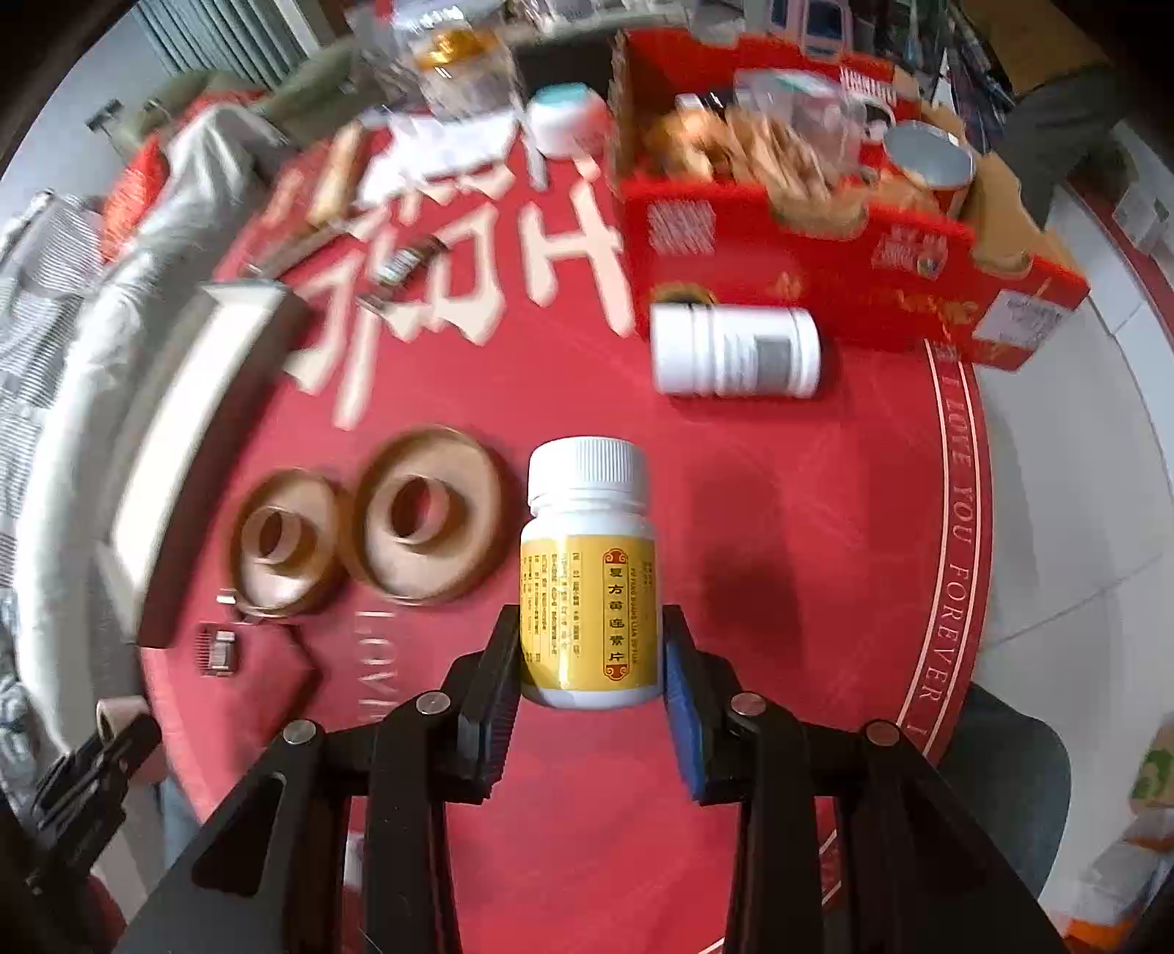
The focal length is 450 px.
**Question:** In this photo, with respect to the red carton at (907, 286), does the white pill bottle appear left or right?
**Answer:** left

**Question:** With the white pill bottle as the destination, does the red carton at (907, 286) travel closer to the camera or farther from the camera?
**Answer:** closer

**Question:** With the gripper fingers opening to 0.06 m, is the white pill bottle narrow enough to fit between them?
**Answer:** yep

**Question:** In the picture, does the path from the red carton at (907, 286) to the white pill bottle go down or up?
**Answer:** down

